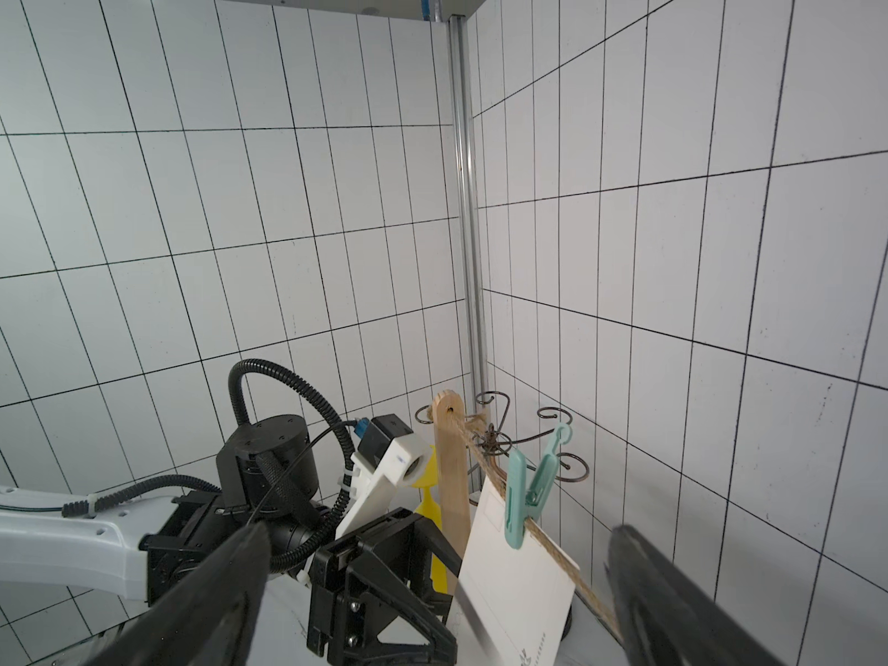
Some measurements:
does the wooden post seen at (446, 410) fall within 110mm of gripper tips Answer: No.
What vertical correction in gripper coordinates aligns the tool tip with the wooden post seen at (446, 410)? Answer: Down 119mm.
